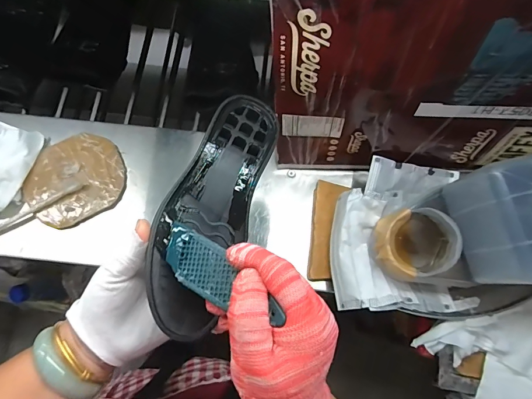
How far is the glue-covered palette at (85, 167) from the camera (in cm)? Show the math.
Endpoints: (25, 202), (121, 154)
Real size ≈ 17.4 cm
Size in the image = √((121 − 25)² + (202 − 154)²) = 107 px
Focal length ≈ 350 px
Distance from the camera = focal length × real size ÷ size in the image = 350 × 17.4 ÷ 107 = 56.9 cm
